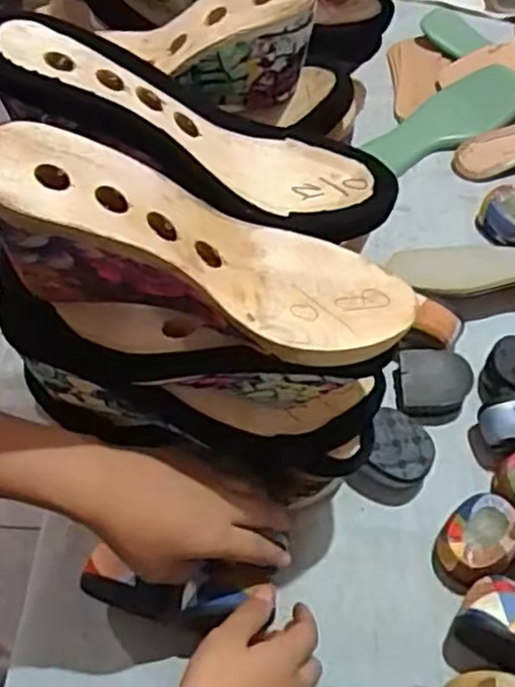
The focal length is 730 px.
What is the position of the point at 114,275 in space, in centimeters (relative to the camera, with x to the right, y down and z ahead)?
(-7.1, -3.5, 36.9)

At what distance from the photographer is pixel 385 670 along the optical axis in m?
0.52

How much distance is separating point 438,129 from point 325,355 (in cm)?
47.7

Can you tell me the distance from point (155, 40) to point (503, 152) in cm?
41.0

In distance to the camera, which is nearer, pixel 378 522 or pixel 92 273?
pixel 92 273

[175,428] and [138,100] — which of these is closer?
[138,100]

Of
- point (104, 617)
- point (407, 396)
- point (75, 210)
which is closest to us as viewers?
point (75, 210)

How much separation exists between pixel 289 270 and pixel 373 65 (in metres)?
0.51

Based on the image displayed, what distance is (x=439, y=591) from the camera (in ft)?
1.78

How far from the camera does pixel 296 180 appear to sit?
0.46 m

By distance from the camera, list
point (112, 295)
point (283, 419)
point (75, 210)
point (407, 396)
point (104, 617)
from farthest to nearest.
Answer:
point (407, 396)
point (104, 617)
point (283, 419)
point (112, 295)
point (75, 210)

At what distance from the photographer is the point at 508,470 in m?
0.56

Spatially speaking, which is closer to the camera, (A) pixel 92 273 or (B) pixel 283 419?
(A) pixel 92 273

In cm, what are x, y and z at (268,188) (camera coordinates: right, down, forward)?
(0.7, -9.7, 44.9)

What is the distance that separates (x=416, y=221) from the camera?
729 mm

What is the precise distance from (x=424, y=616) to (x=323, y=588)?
0.243 feet

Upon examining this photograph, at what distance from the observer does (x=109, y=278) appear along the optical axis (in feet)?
1.22

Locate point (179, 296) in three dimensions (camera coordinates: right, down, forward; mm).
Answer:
(-41, -26, 390)

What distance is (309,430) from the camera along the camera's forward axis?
47.7 centimetres

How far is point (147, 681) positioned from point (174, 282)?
0.29 m

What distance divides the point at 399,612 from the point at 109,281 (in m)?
0.33

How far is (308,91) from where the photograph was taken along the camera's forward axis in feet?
1.69

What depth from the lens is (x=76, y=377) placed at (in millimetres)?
450
